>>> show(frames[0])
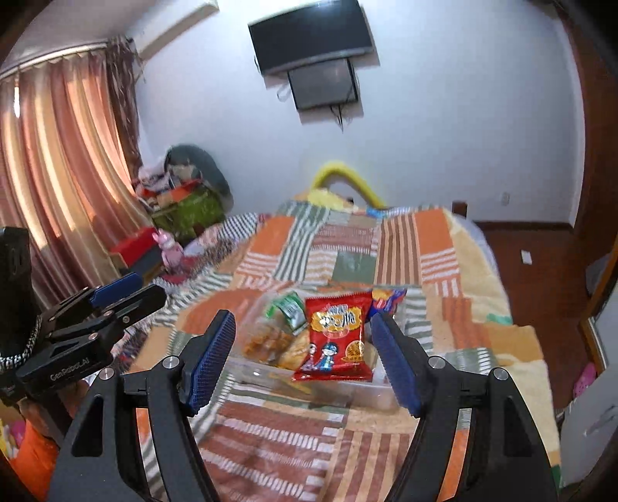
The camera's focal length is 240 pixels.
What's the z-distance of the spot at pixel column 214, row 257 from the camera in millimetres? It's roughly 1138 millimeters from the lens.
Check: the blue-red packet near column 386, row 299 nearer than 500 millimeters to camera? Yes.
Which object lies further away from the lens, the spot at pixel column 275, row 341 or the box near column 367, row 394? The spot at pixel column 275, row 341 is the more distant one.
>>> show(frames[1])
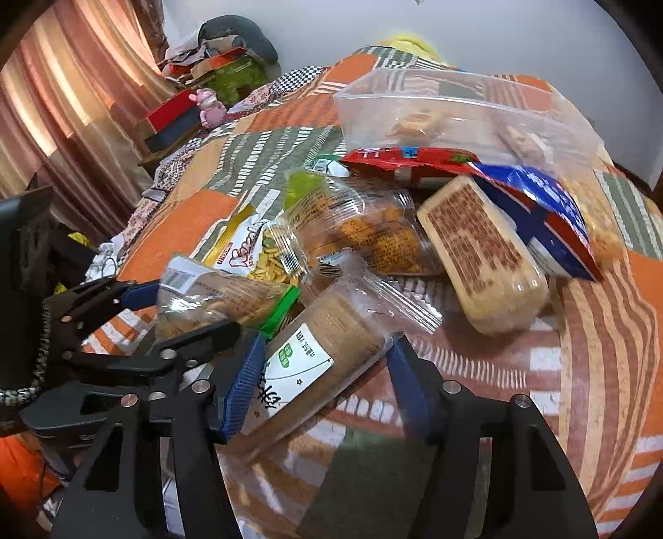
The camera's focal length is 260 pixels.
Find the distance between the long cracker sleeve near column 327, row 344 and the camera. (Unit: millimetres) Depth: 97 millimeters.
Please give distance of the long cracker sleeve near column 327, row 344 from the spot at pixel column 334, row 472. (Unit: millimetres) About 68 millimeters apart.
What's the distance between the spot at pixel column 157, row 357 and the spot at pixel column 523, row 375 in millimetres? Straight line: 182 millimeters.
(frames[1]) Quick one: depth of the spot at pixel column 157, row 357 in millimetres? It's 99 millimeters away.
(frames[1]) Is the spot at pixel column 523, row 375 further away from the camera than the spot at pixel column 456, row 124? No.
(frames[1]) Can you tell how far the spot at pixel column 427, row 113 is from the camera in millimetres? Maybe 171 millimeters.
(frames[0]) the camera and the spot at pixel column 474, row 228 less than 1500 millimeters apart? Yes.
